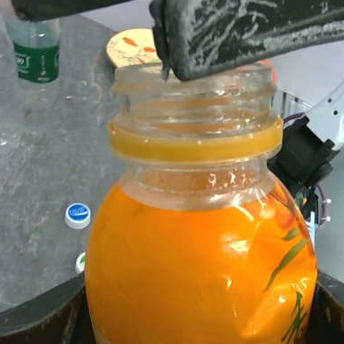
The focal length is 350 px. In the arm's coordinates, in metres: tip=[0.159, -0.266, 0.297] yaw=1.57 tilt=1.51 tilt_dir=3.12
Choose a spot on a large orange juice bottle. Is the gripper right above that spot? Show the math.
Large orange juice bottle: pixel (194, 261)
Spot straight below the gripper: (204, 253)
Error right in the image ≈ -0.022 m
Error up in the image ≈ -0.037 m
Image right, in the arm's axes = (cos(yaw), sin(yaw)) = (cos(1.57), sin(1.57)) = (0.001, 1.000)
Image up, in the arm's axes = (-sin(yaw), cos(yaw)) = (-1.000, 0.001)
Move = error right · image right + error up · image up = -0.022 · (0.001, 1.000) + (-0.037) · (-1.000, 0.001) = (0.037, -0.022) m
Goal = tip + move = (0.159, -0.266) + (0.037, -0.022) = (0.196, -0.288) m
Distance to move = √(0.037² + (-0.022)²) = 0.043 m
Lined up (within 0.02 m)? 0.043 ≥ 0.02, so no
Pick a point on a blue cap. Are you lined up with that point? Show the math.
Blue cap: pixel (78, 215)
Spot straight below the gripper: (204, 253)
Error right in the image ≈ -0.084 m
Error up in the image ≈ 0.179 m
Image right, in the arm's axes = (cos(yaw), sin(yaw)) = (cos(1.57), sin(1.57)) = (0.001, 1.000)
Image up, in the arm's axes = (-sin(yaw), cos(yaw)) = (-1.000, 0.001)
Move = error right · image right + error up · image up = -0.084 · (0.001, 1.000) + 0.179 · (-1.000, 0.001) = (-0.179, -0.084) m
Goal = tip + move = (0.159, -0.266) + (-0.179, -0.084) = (-0.020, -0.350) m
Distance to move = √((-0.179)² + (-0.084)²) = 0.198 m
Lined up (within 0.02 m)? 0.198 ≥ 0.02, so no
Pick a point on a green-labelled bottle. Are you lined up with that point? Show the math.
Green-labelled bottle: pixel (36, 48)
Spot straight below the gripper: (204, 253)
Error right in the image ≈ -0.174 m
Error up in the image ≈ 0.348 m
Image right, in the arm's axes = (cos(yaw), sin(yaw)) = (cos(1.57), sin(1.57)) = (0.001, 1.000)
Image up, in the arm's axes = (-sin(yaw), cos(yaw)) = (-1.000, 0.001)
Move = error right · image right + error up · image up = -0.174 · (0.001, 1.000) + 0.348 · (-1.000, 0.001) = (-0.348, -0.174) m
Goal = tip + move = (0.159, -0.266) + (-0.348, -0.174) = (-0.189, -0.440) m
Distance to move = √((-0.348)² + (-0.174)²) = 0.389 m
Lined up (within 0.02 m)? 0.389 ≥ 0.02, so no
